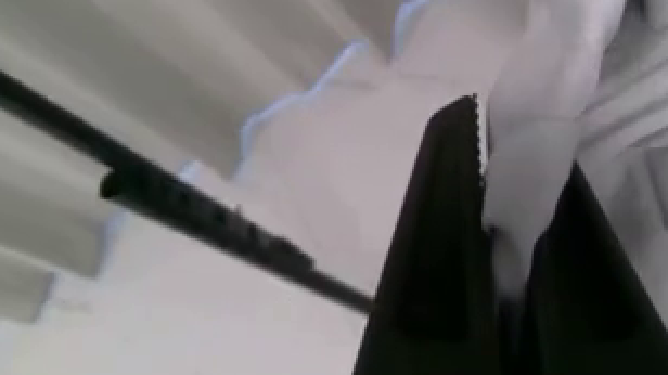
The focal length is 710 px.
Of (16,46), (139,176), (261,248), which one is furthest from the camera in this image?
(16,46)

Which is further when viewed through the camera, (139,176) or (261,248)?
(261,248)

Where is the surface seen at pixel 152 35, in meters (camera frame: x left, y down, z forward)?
(0.323, -0.278, 1.314)

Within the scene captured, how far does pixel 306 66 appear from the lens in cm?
149.9

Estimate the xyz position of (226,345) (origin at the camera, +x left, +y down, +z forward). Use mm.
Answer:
(197, 302, 1404)

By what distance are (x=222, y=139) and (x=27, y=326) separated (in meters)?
0.63

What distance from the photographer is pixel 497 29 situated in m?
1.38

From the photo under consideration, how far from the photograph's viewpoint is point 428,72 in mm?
1422

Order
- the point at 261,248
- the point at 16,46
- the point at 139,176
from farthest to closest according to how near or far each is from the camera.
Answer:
the point at 16,46
the point at 261,248
the point at 139,176

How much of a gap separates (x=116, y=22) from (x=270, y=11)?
0.28 meters

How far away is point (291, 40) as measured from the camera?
142.6 cm

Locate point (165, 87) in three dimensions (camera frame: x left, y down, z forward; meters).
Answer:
(0.314, -0.192, 1.385)

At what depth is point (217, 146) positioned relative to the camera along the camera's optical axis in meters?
1.51

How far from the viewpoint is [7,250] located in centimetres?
147.9

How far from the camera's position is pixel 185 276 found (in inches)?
59.87

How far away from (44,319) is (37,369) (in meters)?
0.11

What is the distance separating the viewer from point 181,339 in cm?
146.2

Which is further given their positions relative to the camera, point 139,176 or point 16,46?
point 16,46

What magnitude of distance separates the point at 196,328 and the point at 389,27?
72.6cm

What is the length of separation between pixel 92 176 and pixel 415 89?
677 millimetres

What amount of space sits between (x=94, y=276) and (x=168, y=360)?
310mm

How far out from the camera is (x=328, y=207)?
4.640 feet
